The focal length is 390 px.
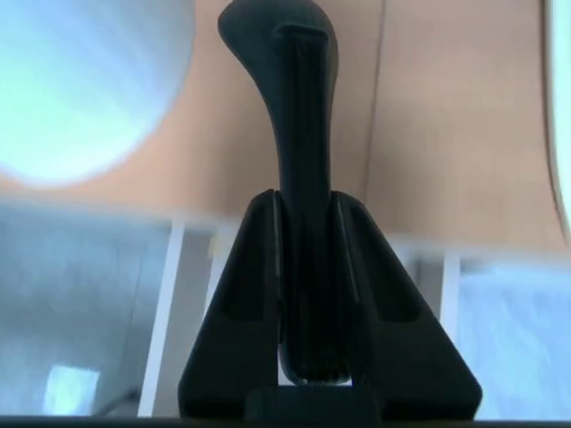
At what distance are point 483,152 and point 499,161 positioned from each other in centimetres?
1.0

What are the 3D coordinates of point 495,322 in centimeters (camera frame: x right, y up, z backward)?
(50.6, -26.3, -94.1)

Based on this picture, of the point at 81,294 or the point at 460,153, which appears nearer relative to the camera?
the point at 460,153

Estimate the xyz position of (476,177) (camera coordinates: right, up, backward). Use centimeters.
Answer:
(11.6, 2.2, -23.7)

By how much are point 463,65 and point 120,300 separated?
42.99 inches

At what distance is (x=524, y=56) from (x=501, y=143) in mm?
64

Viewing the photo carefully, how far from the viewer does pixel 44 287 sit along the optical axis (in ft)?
3.77

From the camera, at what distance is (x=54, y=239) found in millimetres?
1158

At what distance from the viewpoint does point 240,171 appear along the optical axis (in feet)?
0.83

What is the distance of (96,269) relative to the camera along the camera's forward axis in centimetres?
113.7

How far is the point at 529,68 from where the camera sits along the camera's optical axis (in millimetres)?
251

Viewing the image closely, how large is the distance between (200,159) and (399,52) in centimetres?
15.3

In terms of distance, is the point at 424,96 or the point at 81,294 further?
the point at 81,294

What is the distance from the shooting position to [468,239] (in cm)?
23.0

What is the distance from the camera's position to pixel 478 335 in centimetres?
94.2

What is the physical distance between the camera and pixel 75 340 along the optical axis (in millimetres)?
1102

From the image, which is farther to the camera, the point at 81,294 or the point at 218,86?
the point at 81,294
